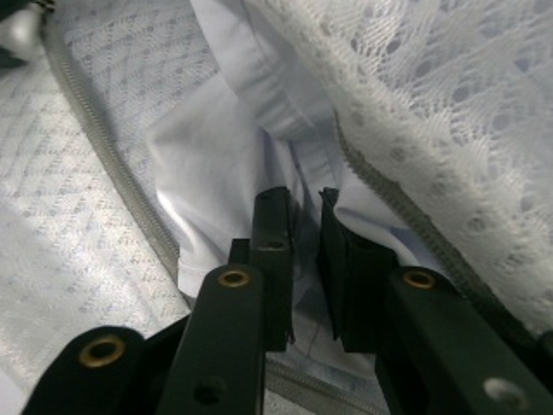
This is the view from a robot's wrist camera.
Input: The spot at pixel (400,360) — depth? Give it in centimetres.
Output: Approx. 6.9 centimetres.
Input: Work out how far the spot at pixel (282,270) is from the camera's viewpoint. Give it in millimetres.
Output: Approx. 76 millimetres.
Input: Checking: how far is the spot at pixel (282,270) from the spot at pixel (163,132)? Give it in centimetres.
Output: Approx. 5.4 centimetres.
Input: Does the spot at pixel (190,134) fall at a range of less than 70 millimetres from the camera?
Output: No.
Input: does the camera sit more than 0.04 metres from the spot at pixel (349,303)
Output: Yes.
